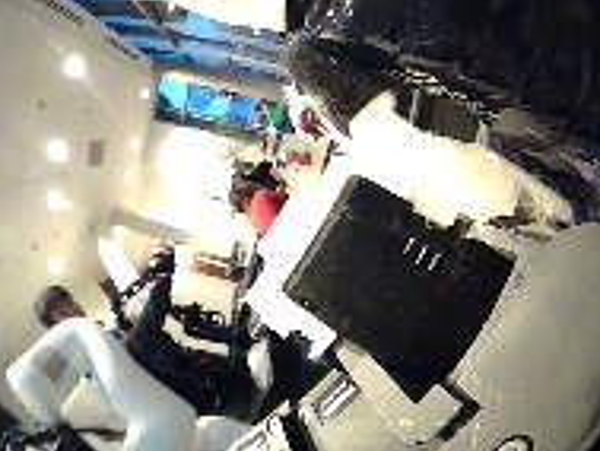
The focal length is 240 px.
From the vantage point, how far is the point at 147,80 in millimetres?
4520

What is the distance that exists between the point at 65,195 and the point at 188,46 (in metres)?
3.94

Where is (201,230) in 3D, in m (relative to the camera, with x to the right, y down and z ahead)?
(-2.559, 0.197, 6.060)

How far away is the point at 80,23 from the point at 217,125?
4.15 metres

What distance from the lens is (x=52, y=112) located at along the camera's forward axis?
6.914 ft

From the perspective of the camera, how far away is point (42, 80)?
66.12 inches

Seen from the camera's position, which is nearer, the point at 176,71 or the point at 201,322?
the point at 201,322

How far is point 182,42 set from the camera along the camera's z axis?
3631mm

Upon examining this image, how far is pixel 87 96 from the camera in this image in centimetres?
274.9

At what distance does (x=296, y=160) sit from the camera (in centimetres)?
151.3

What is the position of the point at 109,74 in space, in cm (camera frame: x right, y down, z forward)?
(-363.1, -279.8, 307.4)

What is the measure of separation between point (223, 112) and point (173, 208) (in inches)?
115.76

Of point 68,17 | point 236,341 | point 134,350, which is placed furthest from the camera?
point 68,17

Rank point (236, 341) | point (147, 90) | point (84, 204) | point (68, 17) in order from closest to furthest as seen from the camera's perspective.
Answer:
point (236, 341), point (68, 17), point (84, 204), point (147, 90)

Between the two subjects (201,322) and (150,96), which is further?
(150,96)

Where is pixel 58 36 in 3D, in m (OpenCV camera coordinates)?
(-3.368, -2.538, 1.560)

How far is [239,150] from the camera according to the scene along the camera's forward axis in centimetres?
594.3

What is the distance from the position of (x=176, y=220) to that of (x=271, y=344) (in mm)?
6125

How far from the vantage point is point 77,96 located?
8.239 ft

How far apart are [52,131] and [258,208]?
366.5 cm

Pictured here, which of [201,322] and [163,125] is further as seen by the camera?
[163,125]

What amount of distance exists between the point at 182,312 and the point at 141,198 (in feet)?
19.55

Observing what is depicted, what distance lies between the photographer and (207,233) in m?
6.09
